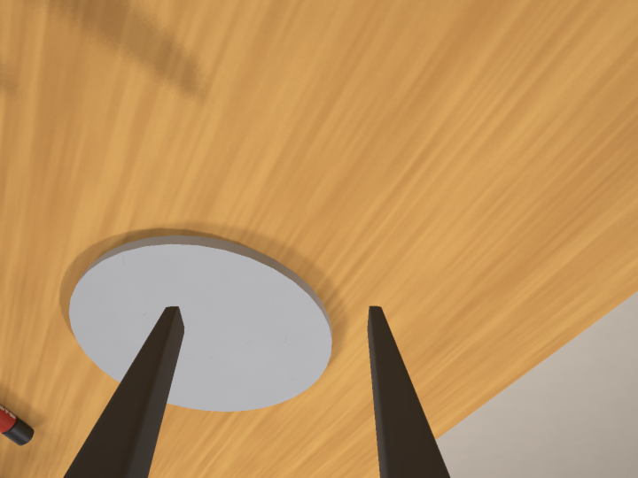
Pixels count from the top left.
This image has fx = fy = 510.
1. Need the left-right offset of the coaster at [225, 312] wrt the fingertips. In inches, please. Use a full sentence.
The sideways correction needed to align the end effector with the coaster is 0.8 inches to the left.
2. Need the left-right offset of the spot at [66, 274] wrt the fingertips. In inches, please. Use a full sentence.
The sideways correction needed to align the end effector with the spot at [66, 274] is 2.8 inches to the left.
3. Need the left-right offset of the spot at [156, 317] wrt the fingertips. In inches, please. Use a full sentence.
The sideways correction needed to align the end effector with the spot at [156, 317] is 1.8 inches to the left.
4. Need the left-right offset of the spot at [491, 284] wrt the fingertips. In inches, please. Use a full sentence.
The sideways correction needed to align the end effector with the spot at [491, 284] is 2.5 inches to the right.
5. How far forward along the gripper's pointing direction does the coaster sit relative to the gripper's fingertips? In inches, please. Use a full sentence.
The gripper's remaining advance to be level with the coaster is 1.6 inches.
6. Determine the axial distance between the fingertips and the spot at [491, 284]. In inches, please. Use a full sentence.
The forward offset of the spot at [491, 284] from the gripper's fingertips along the gripper's pointing direction is 1.7 inches.
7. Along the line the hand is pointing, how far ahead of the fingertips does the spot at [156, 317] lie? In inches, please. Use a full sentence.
The forward offset of the spot at [156, 317] from the gripper's fingertips along the gripper's pointing direction is 1.6 inches.
